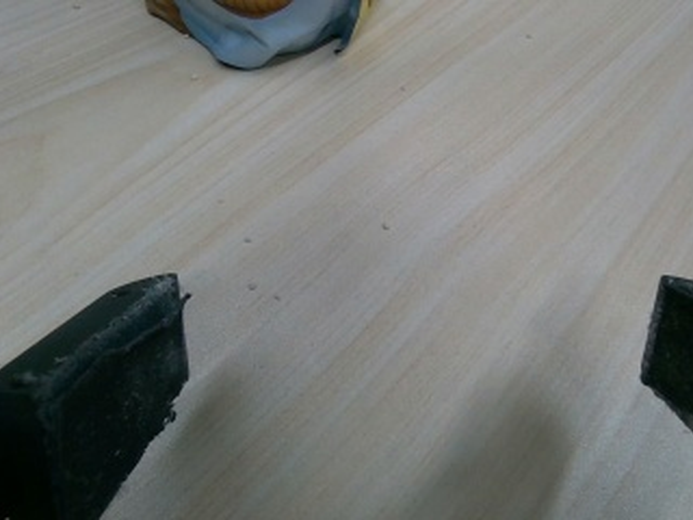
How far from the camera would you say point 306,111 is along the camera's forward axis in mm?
152

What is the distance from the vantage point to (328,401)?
108 millimetres

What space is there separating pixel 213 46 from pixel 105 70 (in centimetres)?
3.6

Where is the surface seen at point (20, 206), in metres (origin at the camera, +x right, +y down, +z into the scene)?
(-0.087, -0.014, 0.130)

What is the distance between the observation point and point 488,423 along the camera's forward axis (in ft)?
0.35

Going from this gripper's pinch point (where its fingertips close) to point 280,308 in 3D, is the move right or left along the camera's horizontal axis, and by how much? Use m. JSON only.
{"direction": "left", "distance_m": 0.032}

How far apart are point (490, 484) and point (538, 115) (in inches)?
4.64

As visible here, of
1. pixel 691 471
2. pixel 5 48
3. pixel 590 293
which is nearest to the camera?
pixel 691 471

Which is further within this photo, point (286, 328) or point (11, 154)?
point (11, 154)

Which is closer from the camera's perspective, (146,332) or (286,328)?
(146,332)

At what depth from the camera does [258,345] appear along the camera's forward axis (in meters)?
0.11

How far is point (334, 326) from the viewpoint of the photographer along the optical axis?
4.60 inches

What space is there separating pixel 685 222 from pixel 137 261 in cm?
15.8

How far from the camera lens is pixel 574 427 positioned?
0.11 meters

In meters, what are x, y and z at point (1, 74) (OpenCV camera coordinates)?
(-0.109, -0.059, 0.154)

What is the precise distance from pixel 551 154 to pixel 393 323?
0.08 meters

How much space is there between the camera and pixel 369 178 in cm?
14.0

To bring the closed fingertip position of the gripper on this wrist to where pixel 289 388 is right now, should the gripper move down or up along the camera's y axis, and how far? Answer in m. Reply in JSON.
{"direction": "down", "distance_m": 0.022}

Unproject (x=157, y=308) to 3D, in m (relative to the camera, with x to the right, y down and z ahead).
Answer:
(-0.030, 0.008, 0.075)

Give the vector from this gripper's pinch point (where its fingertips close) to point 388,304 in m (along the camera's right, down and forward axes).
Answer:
(-0.005, 0.004, 0.007)

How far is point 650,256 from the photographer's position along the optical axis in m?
0.13

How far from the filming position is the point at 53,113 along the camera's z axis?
14.7 cm

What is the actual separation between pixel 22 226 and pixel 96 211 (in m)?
0.02

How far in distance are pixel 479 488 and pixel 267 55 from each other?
0.455 feet

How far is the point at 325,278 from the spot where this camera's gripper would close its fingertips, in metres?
0.02

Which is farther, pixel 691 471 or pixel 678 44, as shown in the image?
pixel 678 44

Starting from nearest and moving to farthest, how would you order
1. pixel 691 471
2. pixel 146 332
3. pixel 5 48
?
pixel 146 332 → pixel 691 471 → pixel 5 48
